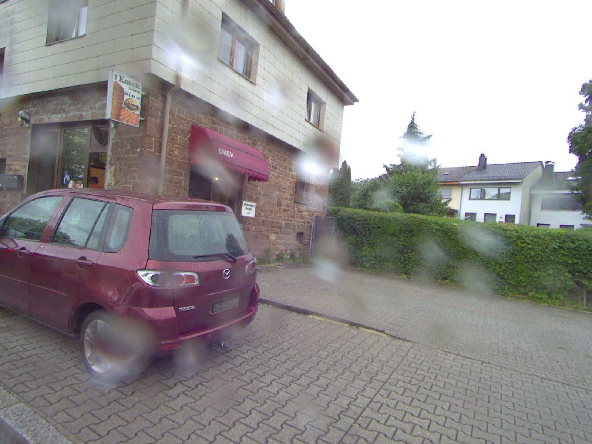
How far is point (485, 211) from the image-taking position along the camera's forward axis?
3890cm

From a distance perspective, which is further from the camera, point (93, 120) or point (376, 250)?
point (376, 250)

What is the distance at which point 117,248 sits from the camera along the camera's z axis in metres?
2.96

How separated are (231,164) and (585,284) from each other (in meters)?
10.0

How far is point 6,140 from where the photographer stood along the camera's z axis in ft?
33.4

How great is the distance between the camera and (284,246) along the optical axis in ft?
41.0

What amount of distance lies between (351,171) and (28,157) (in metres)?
33.4

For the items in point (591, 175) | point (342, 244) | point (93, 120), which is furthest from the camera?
point (591, 175)

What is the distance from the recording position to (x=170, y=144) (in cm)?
801

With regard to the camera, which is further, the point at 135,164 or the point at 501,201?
the point at 501,201

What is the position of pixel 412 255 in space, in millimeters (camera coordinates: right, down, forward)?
(3896, 1091, 12196)

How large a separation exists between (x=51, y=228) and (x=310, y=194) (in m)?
11.2

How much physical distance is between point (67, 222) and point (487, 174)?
145ft

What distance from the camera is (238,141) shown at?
10099 mm

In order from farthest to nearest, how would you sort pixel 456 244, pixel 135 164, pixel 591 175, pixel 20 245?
pixel 591 175 → pixel 456 244 → pixel 135 164 → pixel 20 245

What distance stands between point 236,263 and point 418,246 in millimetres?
9802

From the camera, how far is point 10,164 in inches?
395

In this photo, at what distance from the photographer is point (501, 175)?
125 ft

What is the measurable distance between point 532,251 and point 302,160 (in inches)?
306

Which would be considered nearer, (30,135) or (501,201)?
(30,135)

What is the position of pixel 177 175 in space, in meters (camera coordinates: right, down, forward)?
(-2.68, -1.01, 8.24)

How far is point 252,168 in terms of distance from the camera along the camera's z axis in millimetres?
9438

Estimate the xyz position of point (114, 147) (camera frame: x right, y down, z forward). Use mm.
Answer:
(-3903, -1538, 7887)
